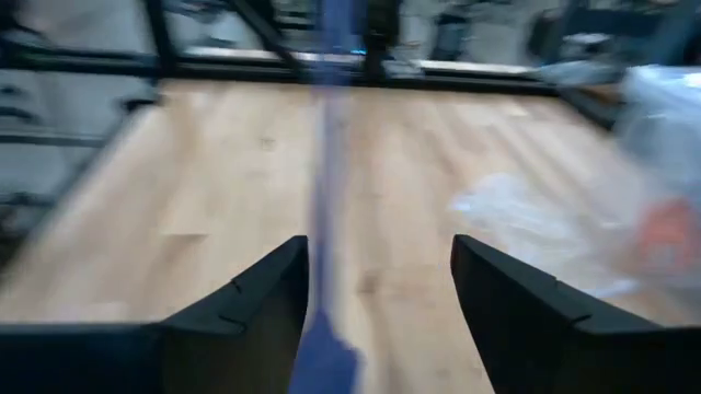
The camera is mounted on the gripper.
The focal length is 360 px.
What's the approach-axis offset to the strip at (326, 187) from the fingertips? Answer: 28 centimeters
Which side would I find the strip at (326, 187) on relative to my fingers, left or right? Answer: left
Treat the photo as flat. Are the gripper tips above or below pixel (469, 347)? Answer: above
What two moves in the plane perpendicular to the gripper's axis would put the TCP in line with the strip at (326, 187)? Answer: left 4 centimeters; down 8 centimeters
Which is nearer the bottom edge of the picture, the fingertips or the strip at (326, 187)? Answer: the fingertips
